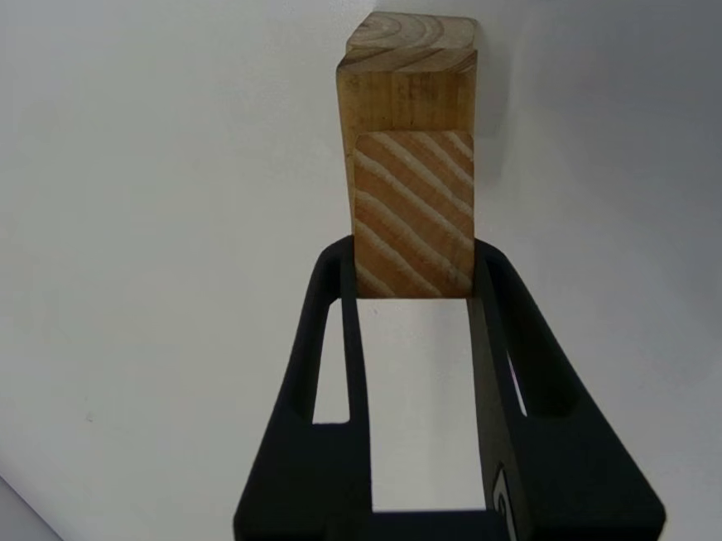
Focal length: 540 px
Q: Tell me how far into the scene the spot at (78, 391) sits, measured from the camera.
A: I'd say 33.0 centimeters.
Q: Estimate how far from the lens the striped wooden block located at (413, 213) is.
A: The striped wooden block located at (413, 213) sits about 10.4 centimeters away.
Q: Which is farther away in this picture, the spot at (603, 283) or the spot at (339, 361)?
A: The spot at (339, 361) is more distant.
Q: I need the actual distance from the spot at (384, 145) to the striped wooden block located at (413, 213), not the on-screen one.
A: Approximately 1.4 centimeters.
